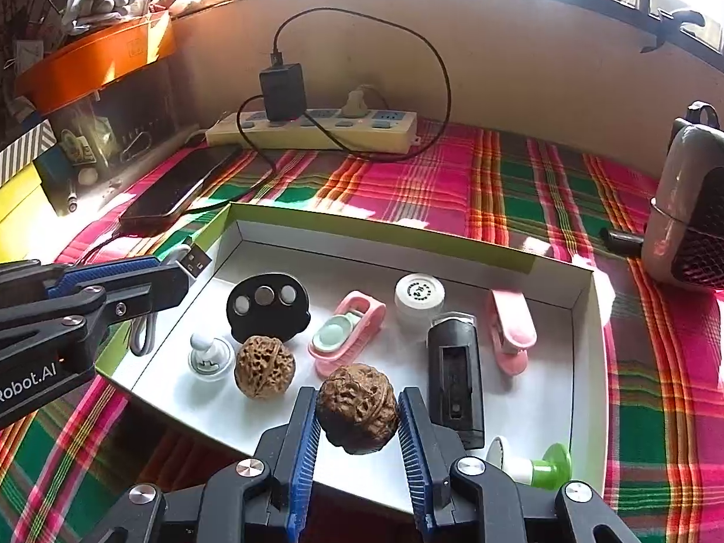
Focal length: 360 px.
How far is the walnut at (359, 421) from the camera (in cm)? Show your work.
True size ≈ 2.8 cm
Endpoints: (346, 366), (367, 453)
Apparent size = √((367 - 346)² + (453 - 366)²) = 89 px
Distance = focal length · true size / apparent size = 360 · 2.8 / 89 = 11.3 cm
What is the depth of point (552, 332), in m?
0.188
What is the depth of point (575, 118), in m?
0.344
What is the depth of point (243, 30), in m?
0.381
